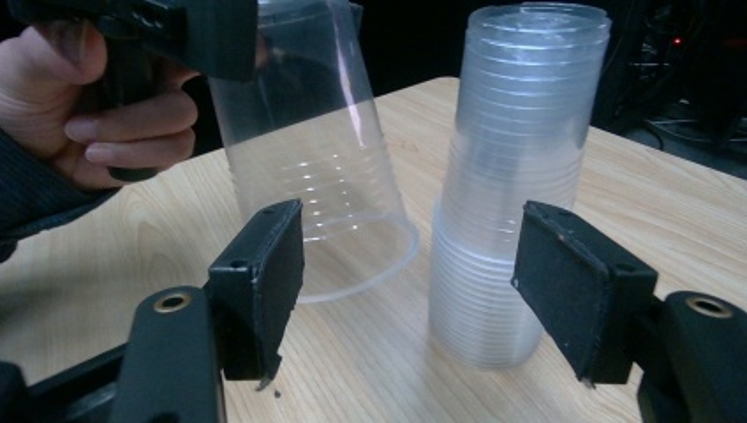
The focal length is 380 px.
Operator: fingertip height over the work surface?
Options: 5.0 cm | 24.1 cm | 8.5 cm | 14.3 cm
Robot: 14.3 cm
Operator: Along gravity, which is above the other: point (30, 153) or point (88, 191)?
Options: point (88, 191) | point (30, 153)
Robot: point (30, 153)
